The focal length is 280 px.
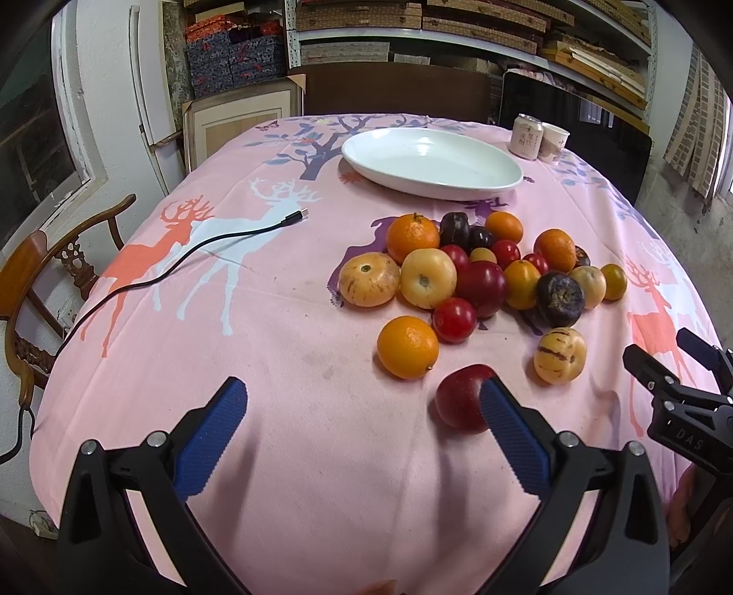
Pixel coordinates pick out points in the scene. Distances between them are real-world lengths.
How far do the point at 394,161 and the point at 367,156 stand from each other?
0.133 feet

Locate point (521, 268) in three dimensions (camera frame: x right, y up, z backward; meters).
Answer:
(0.121, 0.026, -0.190)

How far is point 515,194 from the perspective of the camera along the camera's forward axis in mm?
336

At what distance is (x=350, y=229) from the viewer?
27.1cm

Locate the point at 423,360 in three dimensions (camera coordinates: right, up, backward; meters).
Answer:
(0.034, -0.033, -0.154)

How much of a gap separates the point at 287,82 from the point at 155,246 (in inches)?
44.25

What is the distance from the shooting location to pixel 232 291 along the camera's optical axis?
8.48 inches

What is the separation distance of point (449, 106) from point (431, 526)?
1352mm

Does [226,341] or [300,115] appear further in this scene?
[300,115]

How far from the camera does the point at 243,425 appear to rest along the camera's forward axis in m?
0.15

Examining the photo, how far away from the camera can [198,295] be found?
21.2 centimetres

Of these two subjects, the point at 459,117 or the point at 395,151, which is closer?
the point at 395,151

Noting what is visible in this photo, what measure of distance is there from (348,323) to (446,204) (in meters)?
0.20

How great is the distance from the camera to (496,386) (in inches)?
3.88

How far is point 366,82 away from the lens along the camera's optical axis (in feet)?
3.08

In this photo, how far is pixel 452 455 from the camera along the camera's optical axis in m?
0.14

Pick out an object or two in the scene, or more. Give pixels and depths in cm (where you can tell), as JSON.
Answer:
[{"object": "wooden chair", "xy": [21, 273]}, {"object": "paper cup", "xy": [553, 143], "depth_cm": 42.0}, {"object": "drink can", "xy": [527, 137], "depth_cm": 42.0}, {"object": "black USB cable", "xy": [178, 263]}, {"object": "empty white oval plate", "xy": [431, 163], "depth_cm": 37.8}, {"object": "red plum", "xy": [461, 398], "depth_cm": 13.0}]

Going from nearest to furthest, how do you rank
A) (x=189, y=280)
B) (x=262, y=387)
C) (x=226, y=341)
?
(x=262, y=387) → (x=226, y=341) → (x=189, y=280)
